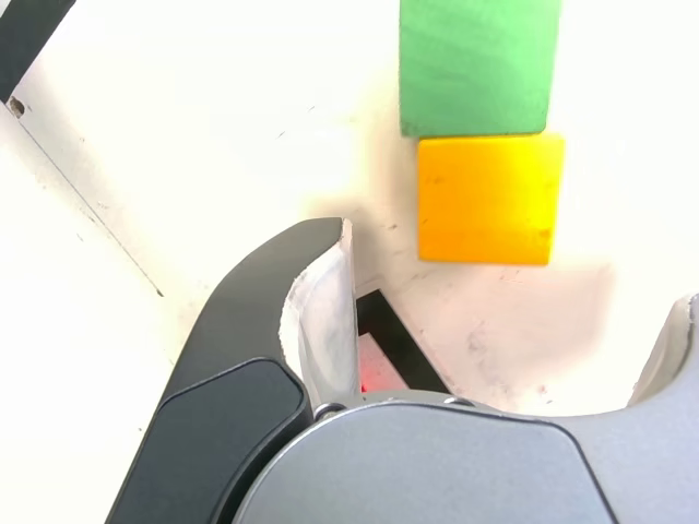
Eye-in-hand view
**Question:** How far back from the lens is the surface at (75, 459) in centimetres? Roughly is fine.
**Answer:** roughly 33 cm

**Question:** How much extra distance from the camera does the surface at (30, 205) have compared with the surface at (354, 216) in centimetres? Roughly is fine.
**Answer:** roughly 5 cm

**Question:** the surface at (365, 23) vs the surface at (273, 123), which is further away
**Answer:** the surface at (273, 123)

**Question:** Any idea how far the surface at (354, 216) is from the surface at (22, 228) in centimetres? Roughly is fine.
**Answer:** roughly 19 cm

